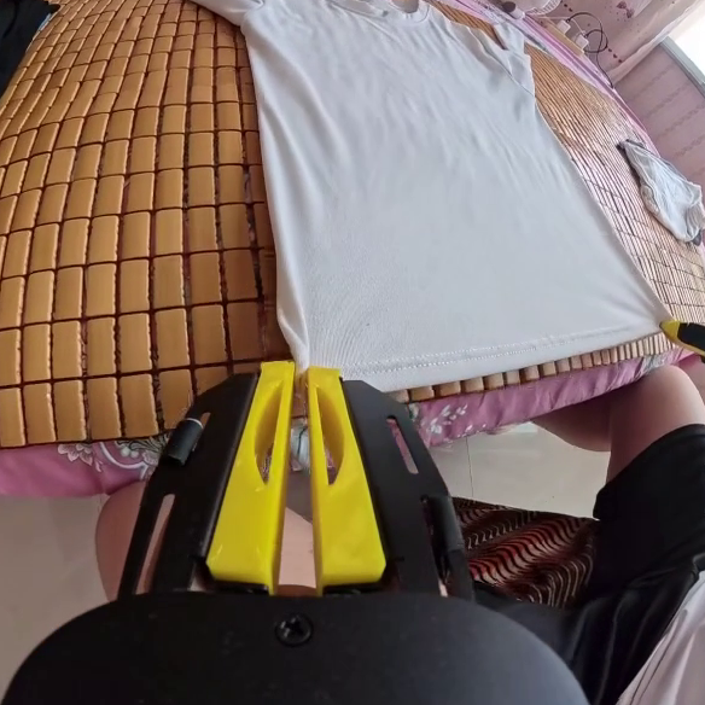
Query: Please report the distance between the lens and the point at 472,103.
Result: 42.7 centimeters.
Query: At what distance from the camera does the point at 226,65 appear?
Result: 30.1 centimeters.
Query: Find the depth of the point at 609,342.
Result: 39.1 centimeters.
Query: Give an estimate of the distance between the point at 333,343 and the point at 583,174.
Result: 60.7 centimeters.
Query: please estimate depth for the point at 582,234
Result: 43.0 centimeters.
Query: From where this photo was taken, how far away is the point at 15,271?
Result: 18.1 centimeters.
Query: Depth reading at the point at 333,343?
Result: 25.0 centimeters.
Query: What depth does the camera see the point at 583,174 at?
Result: 50.5 centimeters.
